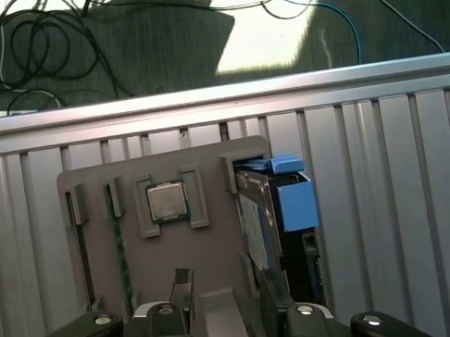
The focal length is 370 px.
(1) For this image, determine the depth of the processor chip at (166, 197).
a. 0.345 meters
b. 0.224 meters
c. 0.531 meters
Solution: a
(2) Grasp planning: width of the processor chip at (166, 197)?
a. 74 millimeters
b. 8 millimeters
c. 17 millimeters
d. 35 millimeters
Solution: d
